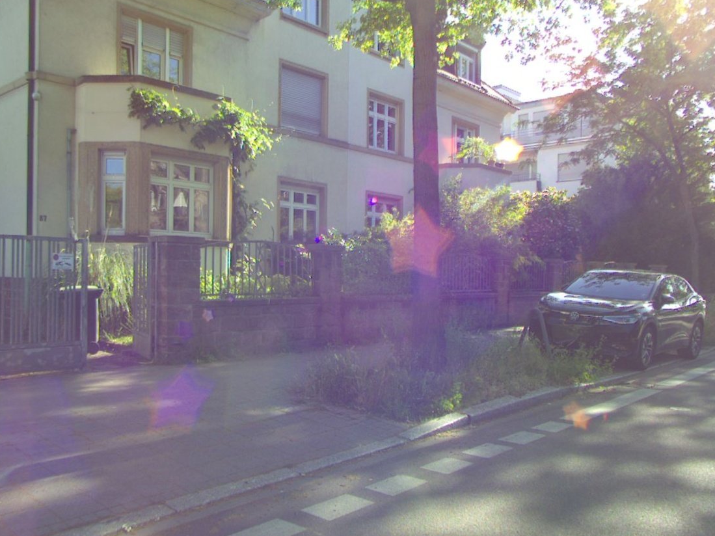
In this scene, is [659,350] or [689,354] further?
[689,354]

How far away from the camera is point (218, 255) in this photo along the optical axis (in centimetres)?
1449

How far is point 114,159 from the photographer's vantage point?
14731mm

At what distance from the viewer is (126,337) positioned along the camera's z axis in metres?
10.5

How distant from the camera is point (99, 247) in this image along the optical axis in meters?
12.2

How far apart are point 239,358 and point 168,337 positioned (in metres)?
1.13

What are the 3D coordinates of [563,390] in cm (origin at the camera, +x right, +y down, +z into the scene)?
(259, 152, 882)

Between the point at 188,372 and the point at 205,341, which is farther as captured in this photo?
the point at 205,341

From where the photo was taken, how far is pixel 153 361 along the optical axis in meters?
8.79

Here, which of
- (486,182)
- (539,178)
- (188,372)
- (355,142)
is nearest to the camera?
(188,372)

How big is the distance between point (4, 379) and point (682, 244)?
29.3 meters

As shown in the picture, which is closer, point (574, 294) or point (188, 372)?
point (188, 372)

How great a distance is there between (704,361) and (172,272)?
31.8 feet

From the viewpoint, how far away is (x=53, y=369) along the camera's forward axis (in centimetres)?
783

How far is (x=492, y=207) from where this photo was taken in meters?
22.9

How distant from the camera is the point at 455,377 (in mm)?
7985

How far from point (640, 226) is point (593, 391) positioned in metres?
20.8

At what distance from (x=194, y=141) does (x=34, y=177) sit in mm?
3420

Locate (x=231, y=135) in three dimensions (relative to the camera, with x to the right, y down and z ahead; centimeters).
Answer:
(-286, -289, 1438)

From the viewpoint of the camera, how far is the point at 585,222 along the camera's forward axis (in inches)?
1029

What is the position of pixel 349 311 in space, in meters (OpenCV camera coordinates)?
(-0.19, 0.78, 12.14)

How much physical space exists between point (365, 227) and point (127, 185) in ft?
30.9

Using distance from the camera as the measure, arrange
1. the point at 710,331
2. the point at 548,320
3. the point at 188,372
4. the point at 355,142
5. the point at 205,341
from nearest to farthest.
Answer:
1. the point at 188,372
2. the point at 205,341
3. the point at 548,320
4. the point at 710,331
5. the point at 355,142
